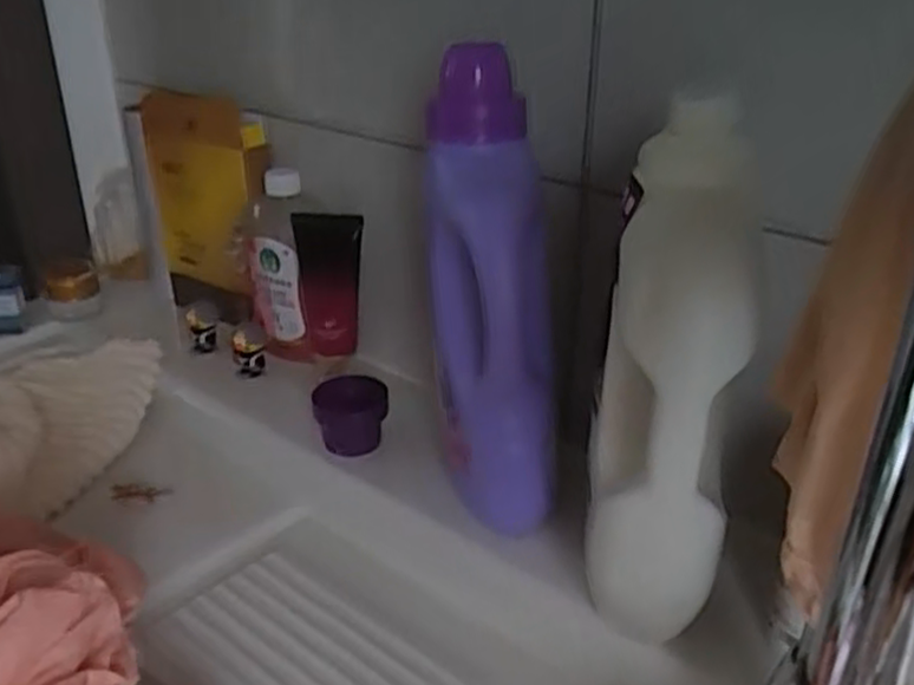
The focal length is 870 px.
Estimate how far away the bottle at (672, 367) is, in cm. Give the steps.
Opposite edges: (717, 96), (637, 639)
Actual size: about 27.9 cm
Size in the image = sqrt((717 - 637)^2 + (639 - 96)^2) = 549 px
Distance from the camera = focal length * actual size / size in the image = 870 * 27.9 / 549 = 44.2 cm
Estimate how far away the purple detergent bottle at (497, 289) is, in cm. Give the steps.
Opposite edges: (472, 43), (506, 531)
Actual size: about 30.8 cm
Size in the image = sqrt((506 - 472)^2 + (531 - 43)^2) = 489 px
Distance from the camera = focal length * actual size / size in the image = 870 * 30.8 / 489 = 54.8 cm
